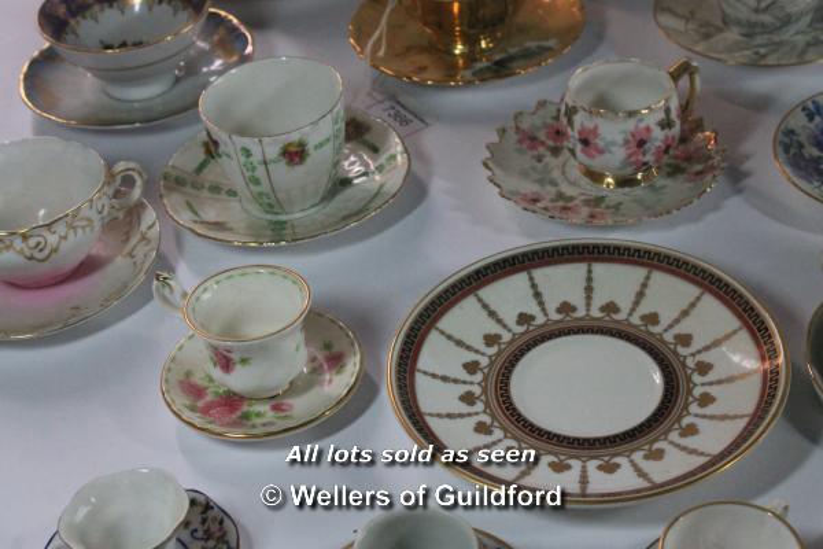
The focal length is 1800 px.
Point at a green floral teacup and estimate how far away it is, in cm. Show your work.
Pixel: (277, 133)
Endpoints: (266, 59), (290, 217)
Apparent size = sqrt((290 - 266)^2 + (217 - 59)^2) = 160 px
Actual size: about 8.8 cm
Depth = focal length * actual size / apparent size = 1800 * 8.8 / 160 = 99.0 cm
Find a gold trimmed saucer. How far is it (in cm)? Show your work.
Pixel: (104, 111)
Endpoints: (28, 106), (253, 51)
Apparent size = sqrt((253 - 28)^2 + (106 - 51)^2) = 232 px
Actual size: about 14.4 cm
Depth = focal length * actual size / apparent size = 1800 * 14.4 / 232 = 111.7 cm
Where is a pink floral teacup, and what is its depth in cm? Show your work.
Pixel: (246, 324)
Endpoints: (158, 272), (305, 367)
Apparent size = sqrt((305 - 158)^2 + (367 - 272)^2) = 175 px
Actual size: about 8.6 cm
Depth = focal length * actual size / apparent size = 1800 * 8.6 / 175 = 88.5 cm
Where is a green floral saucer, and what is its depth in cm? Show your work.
Pixel: (342, 210)
Endpoints: (166, 207), (408, 172)
Apparent size = sqrt((408 - 166)^2 + (207 - 172)^2) = 245 px
Actual size: about 13.7 cm
Depth = focal length * actual size / apparent size = 1800 * 13.7 / 245 = 100.7 cm
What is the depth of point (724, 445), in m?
0.82
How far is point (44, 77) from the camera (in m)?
1.14
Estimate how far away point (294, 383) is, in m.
0.89
